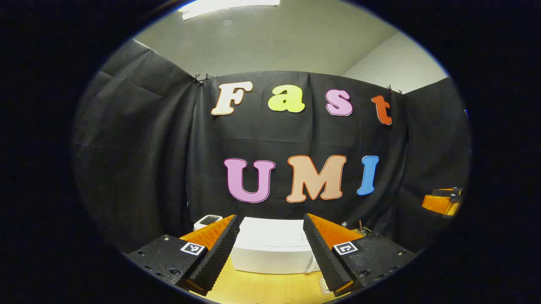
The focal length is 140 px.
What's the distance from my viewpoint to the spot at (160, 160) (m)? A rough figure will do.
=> Approximately 0.57 m.
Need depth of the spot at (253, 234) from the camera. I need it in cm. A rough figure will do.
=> I'd estimate 44 cm.
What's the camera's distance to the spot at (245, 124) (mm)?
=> That's 783 mm.
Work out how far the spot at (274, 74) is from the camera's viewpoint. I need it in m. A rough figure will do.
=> The spot at (274, 74) sits about 0.83 m away.
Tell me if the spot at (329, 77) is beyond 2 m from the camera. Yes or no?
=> No.
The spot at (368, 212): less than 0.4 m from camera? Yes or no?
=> No.
